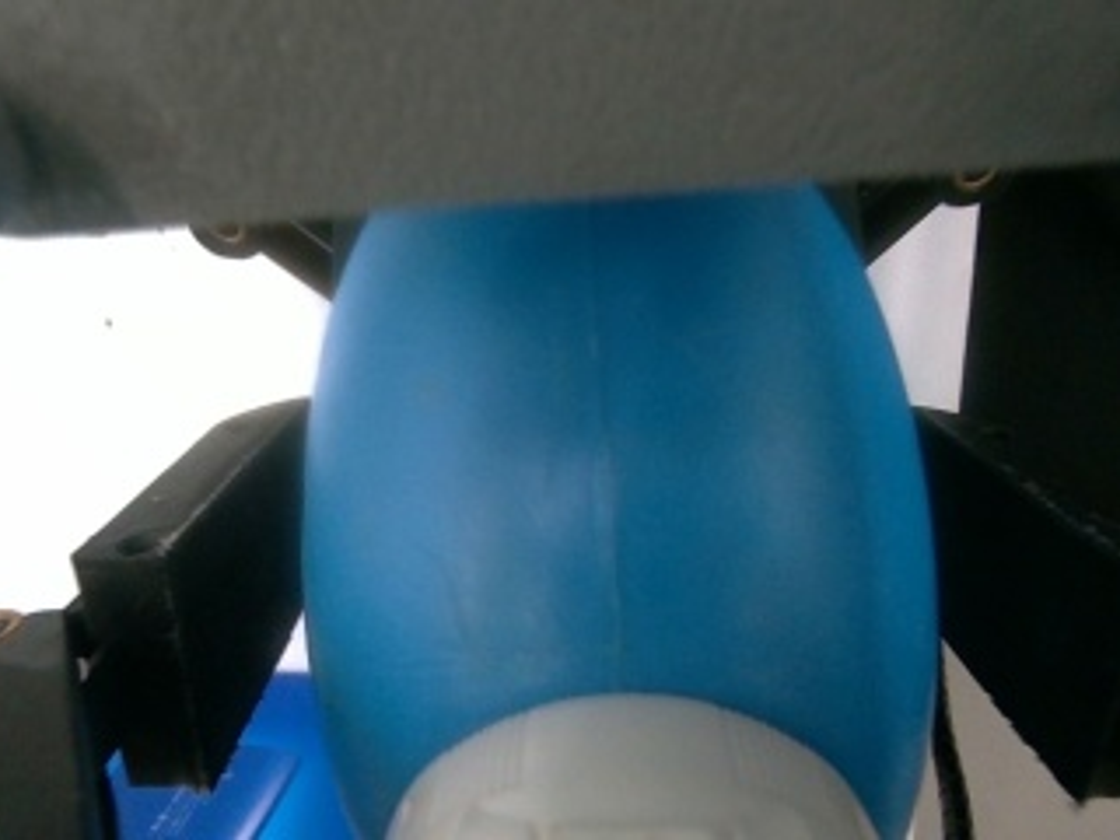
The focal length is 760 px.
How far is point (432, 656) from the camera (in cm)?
6.4
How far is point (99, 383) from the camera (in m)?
0.28
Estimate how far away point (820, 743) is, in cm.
6.4
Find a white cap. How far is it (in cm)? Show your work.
Pixel: (617, 764)
Edge pixels: (428, 768), (831, 768)
Size in the image = 831 - 428 = 403 px
Physical size ≈ 3.2 cm
Distance = focal length × physical size / size in the image = 760 × 3.2 / 403 = 6.0 cm
